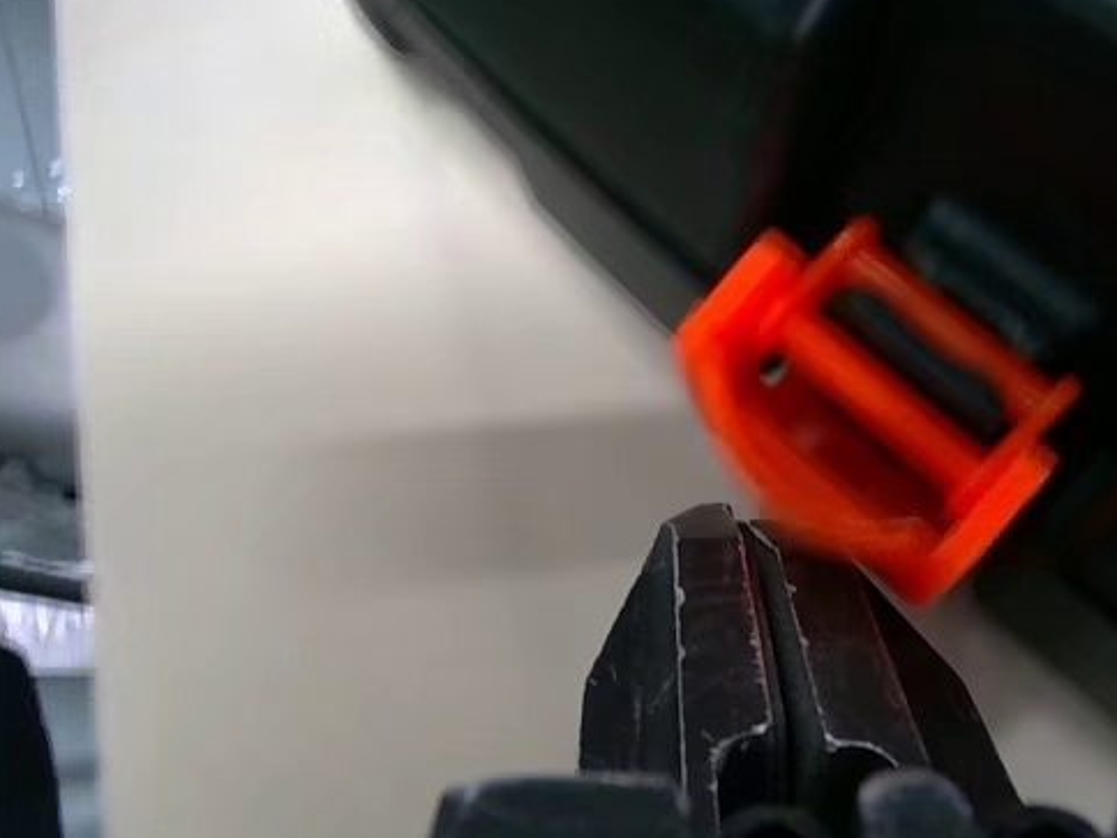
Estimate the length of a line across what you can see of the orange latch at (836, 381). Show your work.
Actual size ≈ 3.2 cm
Opposite edges: (714, 288), (1014, 518)
Size in the image = √((1014 - 714)² + (518 - 288)²) = 378 px
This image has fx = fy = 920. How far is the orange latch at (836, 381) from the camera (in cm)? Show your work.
Distance = focal length × actual size / size in the image = 920 × 3.2 / 378 = 7.8 cm
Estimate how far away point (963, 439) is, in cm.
7.6
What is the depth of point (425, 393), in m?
0.117
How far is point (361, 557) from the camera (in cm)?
10.8
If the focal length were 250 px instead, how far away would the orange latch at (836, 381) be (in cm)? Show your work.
Distance = focal length × actual size / size in the image = 250 × 3.2 / 378 = 2.1 cm
